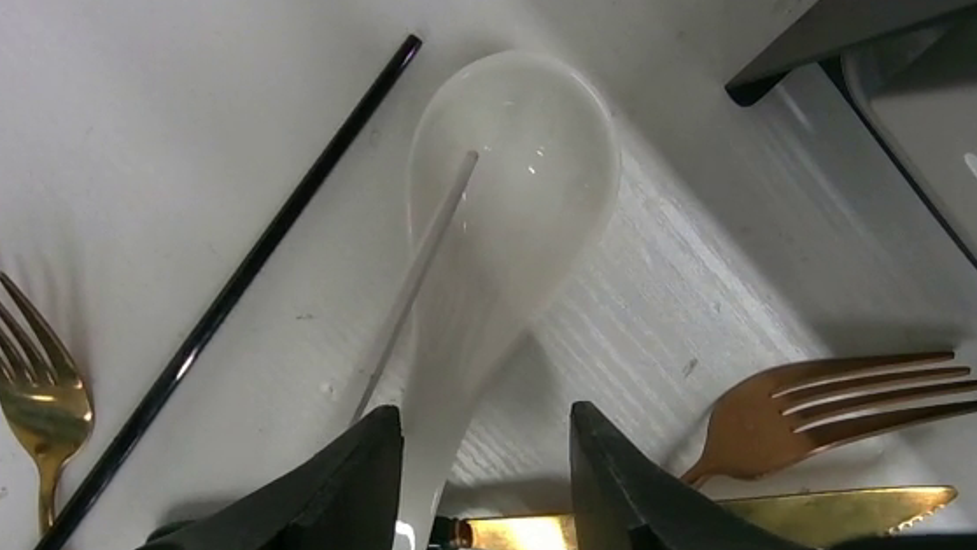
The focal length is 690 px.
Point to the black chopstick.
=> x=244, y=272
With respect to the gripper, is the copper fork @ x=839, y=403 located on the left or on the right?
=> right
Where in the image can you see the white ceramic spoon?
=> x=498, y=202
